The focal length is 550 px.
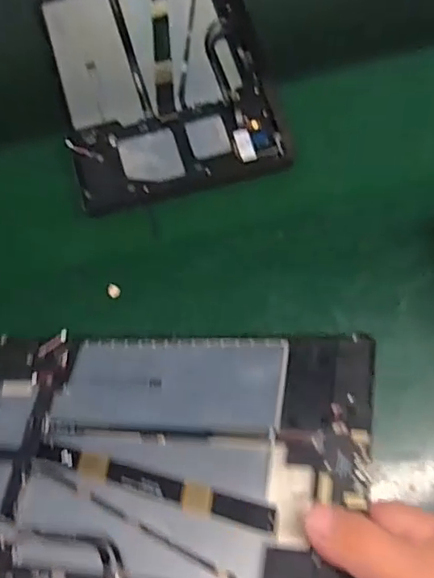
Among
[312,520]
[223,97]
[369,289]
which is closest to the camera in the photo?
[312,520]

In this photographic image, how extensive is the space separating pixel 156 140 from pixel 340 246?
157mm

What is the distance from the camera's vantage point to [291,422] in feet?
0.89

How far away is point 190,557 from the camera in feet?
0.79

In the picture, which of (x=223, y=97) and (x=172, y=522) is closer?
(x=172, y=522)

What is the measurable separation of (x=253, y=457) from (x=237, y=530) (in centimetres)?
3.7

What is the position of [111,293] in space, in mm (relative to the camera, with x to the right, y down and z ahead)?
(-74, 7, 391)

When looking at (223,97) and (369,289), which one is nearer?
(369,289)

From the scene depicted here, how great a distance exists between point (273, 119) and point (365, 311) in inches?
6.34

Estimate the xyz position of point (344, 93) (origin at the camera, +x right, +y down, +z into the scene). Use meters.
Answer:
(0.099, -0.144, 0.473)

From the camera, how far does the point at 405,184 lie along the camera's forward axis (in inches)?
16.82

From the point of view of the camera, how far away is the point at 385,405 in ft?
1.17

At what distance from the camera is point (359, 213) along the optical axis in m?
0.42

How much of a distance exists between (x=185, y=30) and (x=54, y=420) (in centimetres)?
33.1

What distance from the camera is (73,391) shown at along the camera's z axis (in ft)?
1.05

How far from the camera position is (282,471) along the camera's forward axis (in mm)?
256

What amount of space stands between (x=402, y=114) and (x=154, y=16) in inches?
8.24

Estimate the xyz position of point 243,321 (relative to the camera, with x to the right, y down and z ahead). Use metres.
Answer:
(0.018, 0.025, 0.372)

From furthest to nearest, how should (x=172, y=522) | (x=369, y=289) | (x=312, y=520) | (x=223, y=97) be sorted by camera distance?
(x=223, y=97) → (x=369, y=289) → (x=172, y=522) → (x=312, y=520)

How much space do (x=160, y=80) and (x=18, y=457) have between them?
0.31m

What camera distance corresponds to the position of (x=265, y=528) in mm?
240

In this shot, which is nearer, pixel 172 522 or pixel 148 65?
pixel 172 522

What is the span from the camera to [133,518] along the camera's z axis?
260mm
